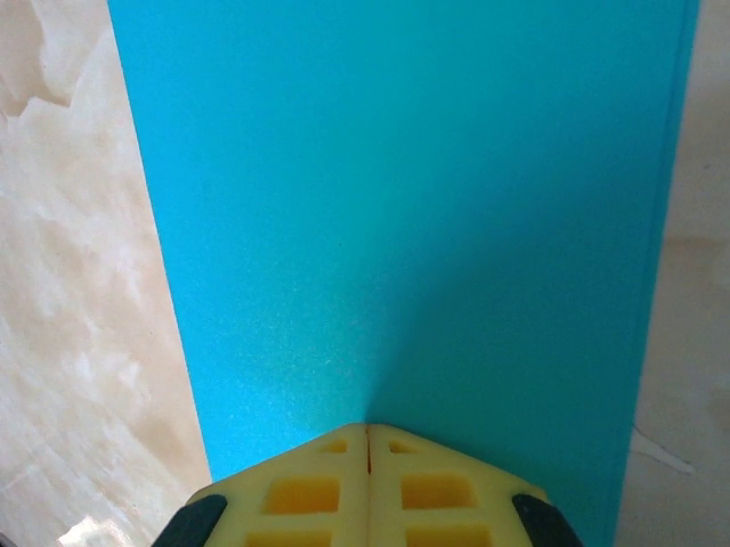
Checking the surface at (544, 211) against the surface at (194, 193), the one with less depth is the surface at (544, 211).
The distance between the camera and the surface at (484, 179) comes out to 0.064 metres.
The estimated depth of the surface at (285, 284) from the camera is 0.091 metres.
